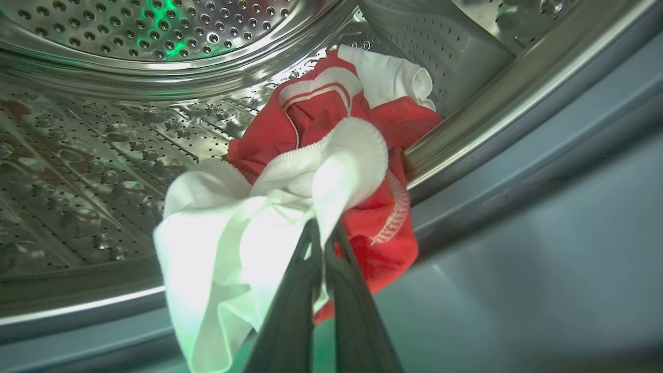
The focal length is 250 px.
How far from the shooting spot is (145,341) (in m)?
0.124

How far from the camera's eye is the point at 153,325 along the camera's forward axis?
0.128 m

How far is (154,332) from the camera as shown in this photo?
0.416ft

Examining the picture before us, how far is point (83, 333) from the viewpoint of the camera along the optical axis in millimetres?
113

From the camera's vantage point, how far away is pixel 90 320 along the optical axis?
0.117 metres
